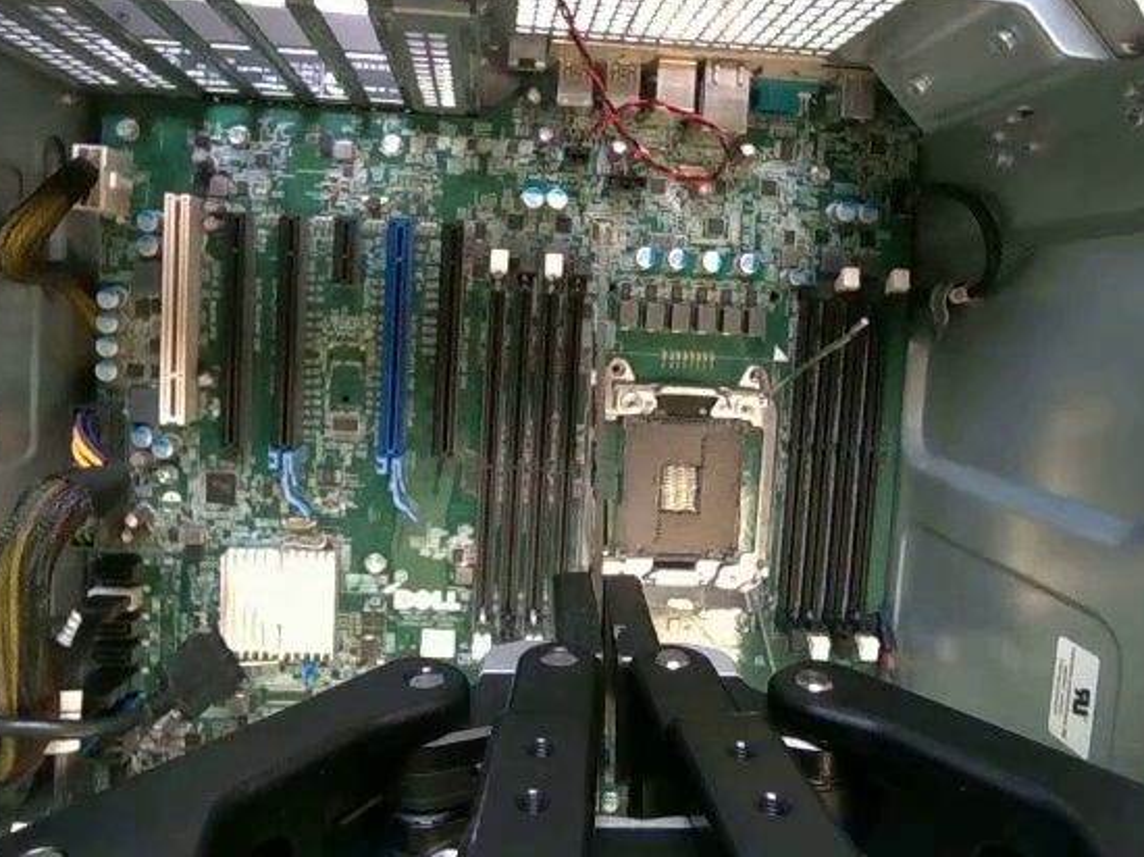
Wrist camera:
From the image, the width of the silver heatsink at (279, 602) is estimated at 4.5 cm.
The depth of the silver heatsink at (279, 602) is 32.0 cm.
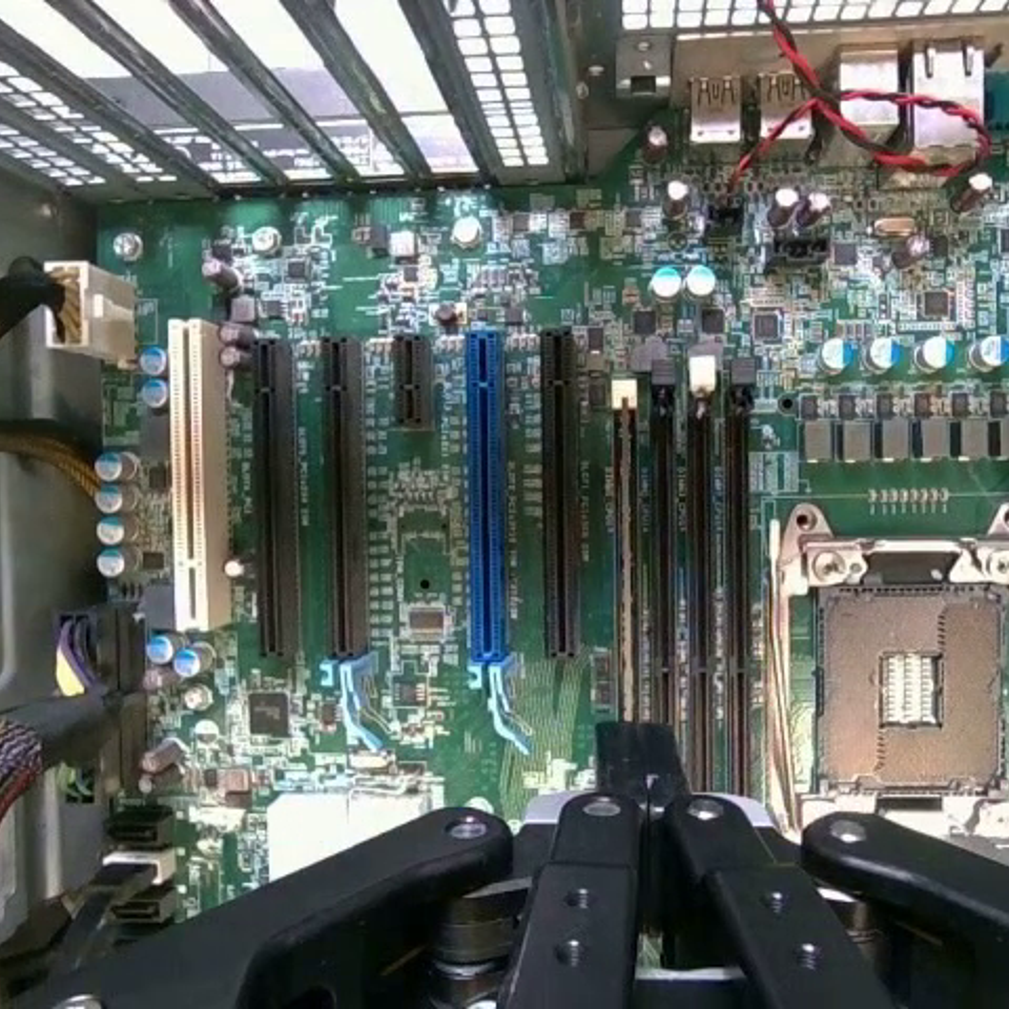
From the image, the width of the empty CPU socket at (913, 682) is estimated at 4.8 cm.
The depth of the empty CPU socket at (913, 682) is 22.8 cm.
